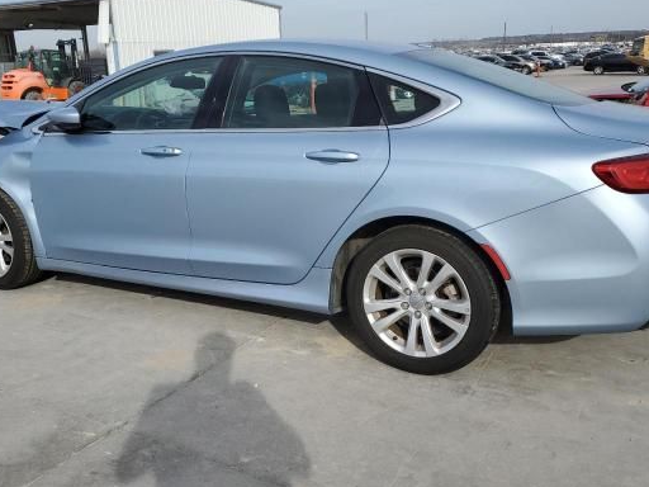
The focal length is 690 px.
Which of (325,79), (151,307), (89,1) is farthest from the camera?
(89,1)

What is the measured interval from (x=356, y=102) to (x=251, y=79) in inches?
27.0

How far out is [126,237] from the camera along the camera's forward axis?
4.10 m

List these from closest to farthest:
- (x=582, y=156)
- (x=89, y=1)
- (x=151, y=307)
(x=582, y=156), (x=151, y=307), (x=89, y=1)

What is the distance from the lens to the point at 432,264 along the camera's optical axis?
3.23 m

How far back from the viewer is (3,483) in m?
2.62

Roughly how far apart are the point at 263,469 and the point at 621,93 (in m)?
8.44

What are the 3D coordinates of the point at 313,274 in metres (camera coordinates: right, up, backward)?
(-0.06, -0.16, -3.55)

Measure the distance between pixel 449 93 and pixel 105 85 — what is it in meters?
2.16

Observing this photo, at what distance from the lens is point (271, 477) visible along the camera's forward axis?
8.61 feet

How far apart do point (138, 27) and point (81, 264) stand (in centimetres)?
2406

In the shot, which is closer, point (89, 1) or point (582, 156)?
point (582, 156)

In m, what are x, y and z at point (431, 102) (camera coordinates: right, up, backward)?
(0.51, 0.68, -3.28)

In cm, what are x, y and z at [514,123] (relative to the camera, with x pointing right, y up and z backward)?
(86, 54, -311)

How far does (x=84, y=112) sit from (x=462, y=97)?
7.86 feet

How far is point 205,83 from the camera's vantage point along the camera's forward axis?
12.8 ft

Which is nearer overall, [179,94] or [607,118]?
[607,118]

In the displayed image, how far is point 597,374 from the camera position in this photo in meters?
3.37

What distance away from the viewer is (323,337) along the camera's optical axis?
3898 mm

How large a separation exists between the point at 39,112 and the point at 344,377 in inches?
127

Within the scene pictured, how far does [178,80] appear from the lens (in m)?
4.02

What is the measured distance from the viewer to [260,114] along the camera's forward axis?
146 inches

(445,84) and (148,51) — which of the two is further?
(148,51)
